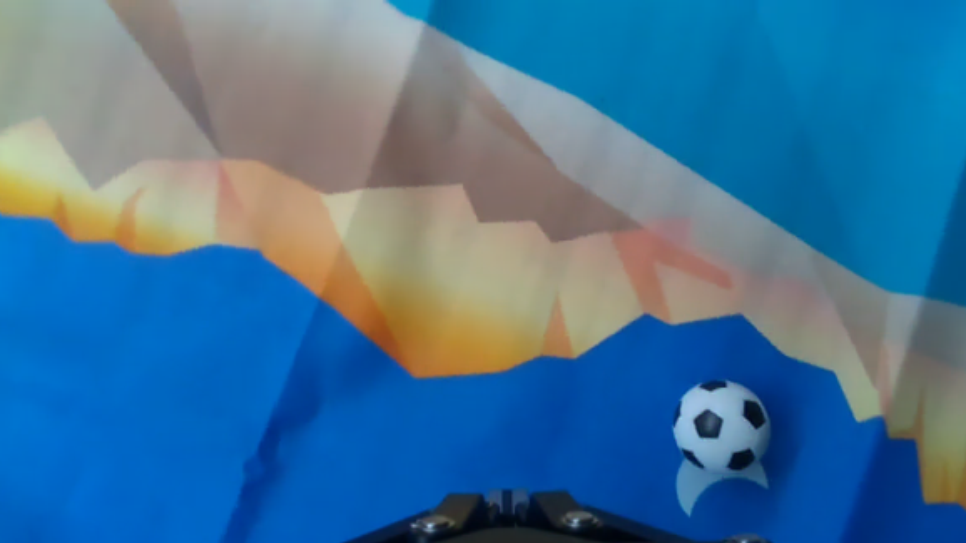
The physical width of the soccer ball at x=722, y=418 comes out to 35 mm.
